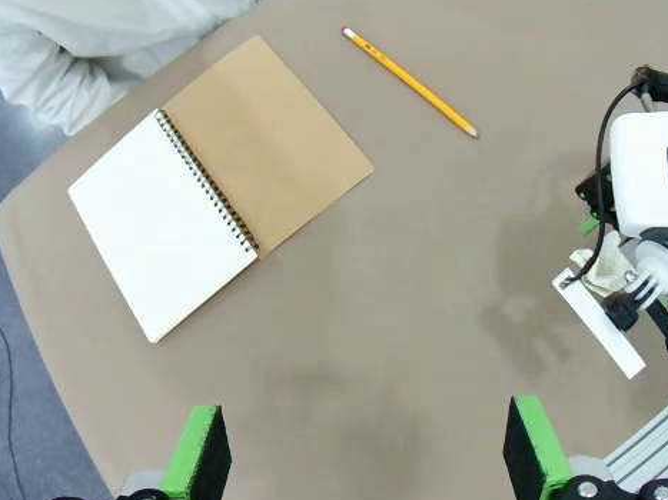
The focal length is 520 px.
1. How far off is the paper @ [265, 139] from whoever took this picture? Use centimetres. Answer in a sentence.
Its depth is about 51.1 centimetres.
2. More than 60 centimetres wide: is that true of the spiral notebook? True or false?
False
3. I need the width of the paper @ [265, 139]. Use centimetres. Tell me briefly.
Approximately 13.0 centimetres.
